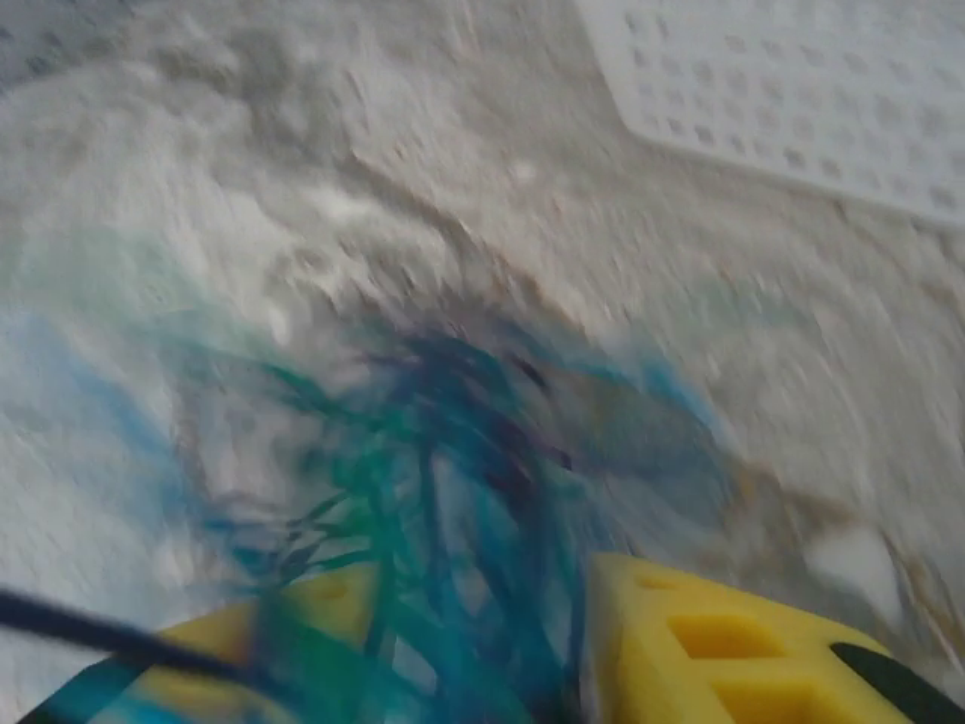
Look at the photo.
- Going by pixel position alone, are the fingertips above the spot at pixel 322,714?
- Yes
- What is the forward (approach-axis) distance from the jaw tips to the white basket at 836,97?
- 10.3 centimeters
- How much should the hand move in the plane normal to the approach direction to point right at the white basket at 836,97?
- Right 9.4 centimeters, then up 7.0 centimeters
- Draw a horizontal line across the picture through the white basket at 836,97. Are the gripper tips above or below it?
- Below
